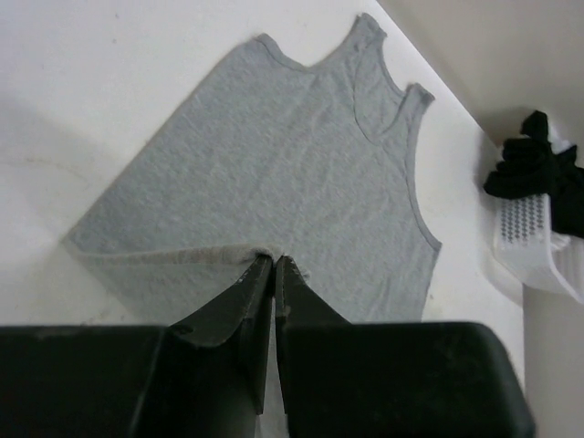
Operator: I'm checking: the fabric @ (292, 173) further than 0.28 metres from the camera? Return JSON.
Robot: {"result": true}
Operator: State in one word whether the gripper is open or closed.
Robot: Closed
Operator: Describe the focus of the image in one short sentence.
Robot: The image looks somewhat soft and lacks fine detail.
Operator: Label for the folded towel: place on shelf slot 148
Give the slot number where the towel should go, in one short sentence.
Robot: The towel should go in shelf slot 148.
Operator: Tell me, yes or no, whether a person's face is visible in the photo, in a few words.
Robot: No, no face is visible.
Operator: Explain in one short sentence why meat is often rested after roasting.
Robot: Resting lets the juices settle back through the meat so it stays moist when cut.
